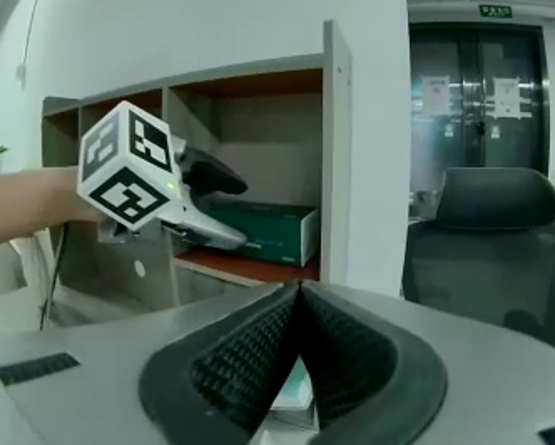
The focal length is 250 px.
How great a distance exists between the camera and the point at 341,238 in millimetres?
363

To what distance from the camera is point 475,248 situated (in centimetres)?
58.3

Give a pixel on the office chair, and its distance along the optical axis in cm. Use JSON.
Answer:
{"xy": [490, 240], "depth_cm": 56.8}

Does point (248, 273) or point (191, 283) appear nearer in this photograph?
point (248, 273)

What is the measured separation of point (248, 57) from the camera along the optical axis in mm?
417

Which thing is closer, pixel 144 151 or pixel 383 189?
pixel 144 151

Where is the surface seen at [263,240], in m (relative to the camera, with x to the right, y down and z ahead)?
(-0.022, 0.027, 0.391)

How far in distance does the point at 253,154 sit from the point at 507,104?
326.6cm

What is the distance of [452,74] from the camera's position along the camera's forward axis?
215.9 centimetres

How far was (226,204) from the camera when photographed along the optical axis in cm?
45.3

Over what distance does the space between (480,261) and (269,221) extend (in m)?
0.610

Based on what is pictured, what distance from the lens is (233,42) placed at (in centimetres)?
42.0

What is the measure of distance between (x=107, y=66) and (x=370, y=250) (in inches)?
34.48

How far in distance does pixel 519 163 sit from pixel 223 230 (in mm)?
3433

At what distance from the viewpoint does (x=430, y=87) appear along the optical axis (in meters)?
2.325

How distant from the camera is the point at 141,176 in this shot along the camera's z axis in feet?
0.638

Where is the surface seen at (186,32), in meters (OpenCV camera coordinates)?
(-0.223, -0.419, 0.459)
